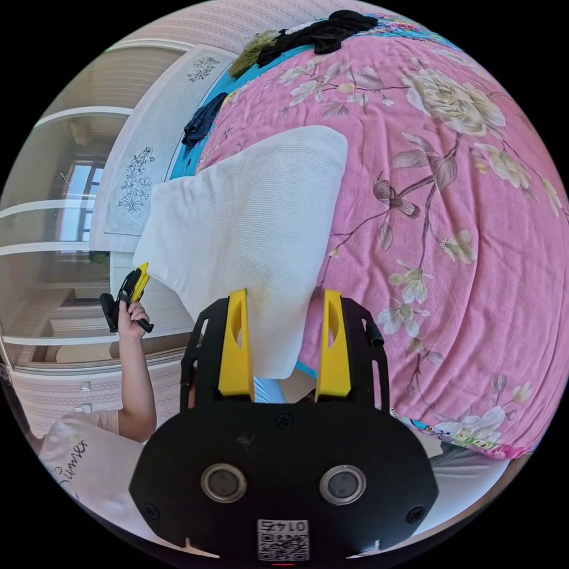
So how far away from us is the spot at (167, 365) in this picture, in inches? 41.0 inches
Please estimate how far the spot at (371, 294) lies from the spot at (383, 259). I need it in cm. 3.2 centimeters
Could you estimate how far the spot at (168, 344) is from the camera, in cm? 119.5 centimeters
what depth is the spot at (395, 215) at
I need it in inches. 4.6 inches
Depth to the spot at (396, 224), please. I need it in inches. 4.6 inches
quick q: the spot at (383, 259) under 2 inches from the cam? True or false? false
